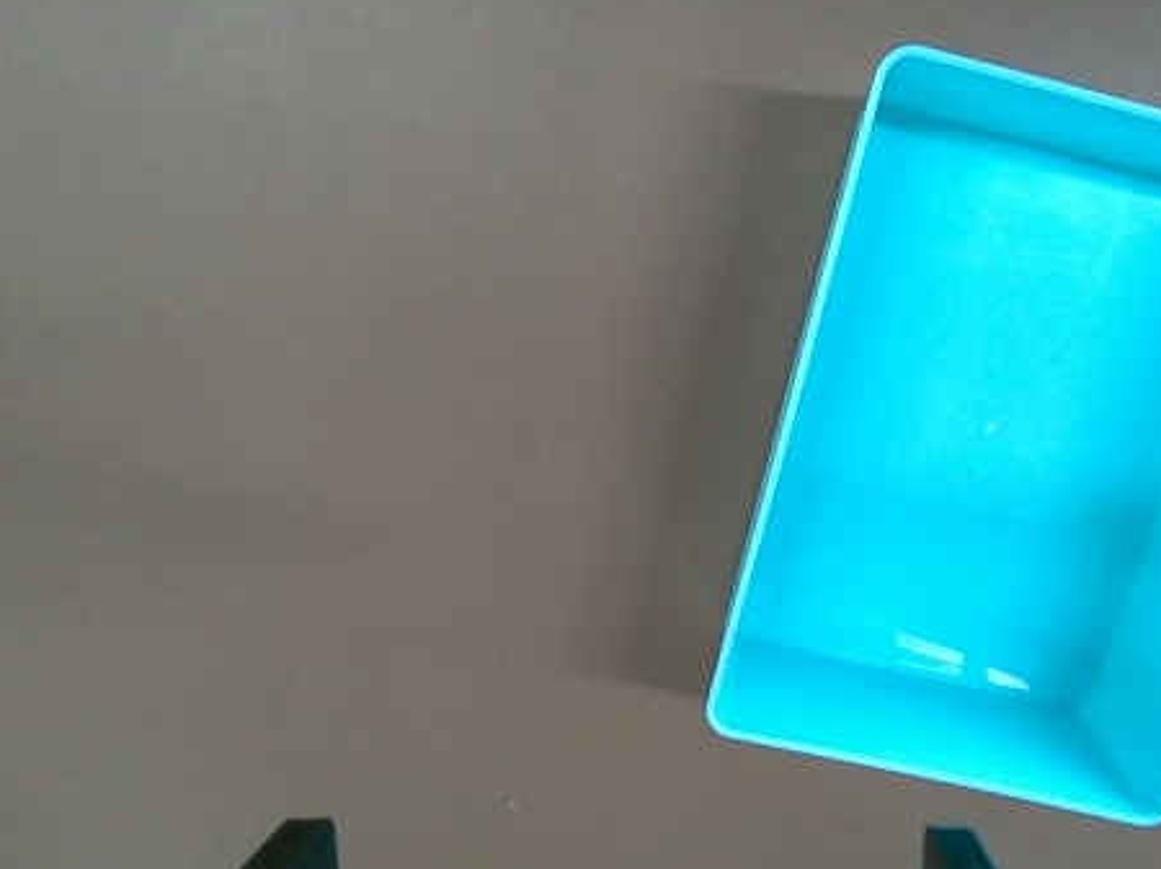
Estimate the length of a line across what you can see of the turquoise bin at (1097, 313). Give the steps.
Actual size ~ 32.3 cm
Edges: (977, 788), (1158, 108)
Size in pixels = sqrt((1158 - 977)**2 + (788 - 108)**2) = 704 px
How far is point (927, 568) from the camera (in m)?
0.569
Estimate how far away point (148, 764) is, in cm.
60.8
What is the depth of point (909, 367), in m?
0.540
